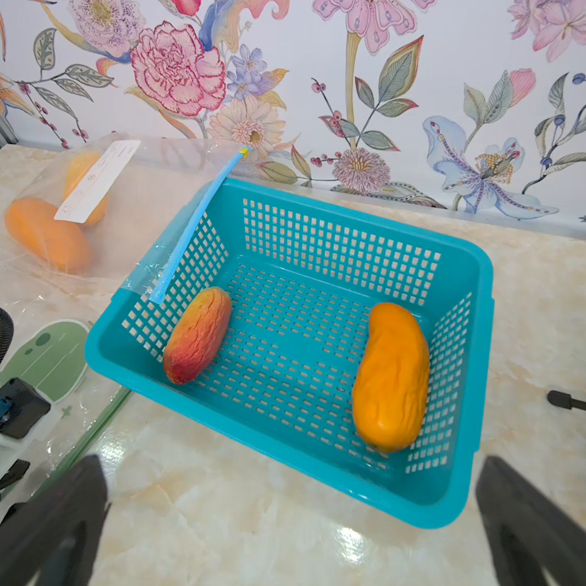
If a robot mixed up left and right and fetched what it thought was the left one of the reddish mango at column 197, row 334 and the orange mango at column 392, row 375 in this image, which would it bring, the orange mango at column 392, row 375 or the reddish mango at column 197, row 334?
the orange mango
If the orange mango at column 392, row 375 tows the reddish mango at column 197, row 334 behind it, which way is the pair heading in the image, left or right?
right
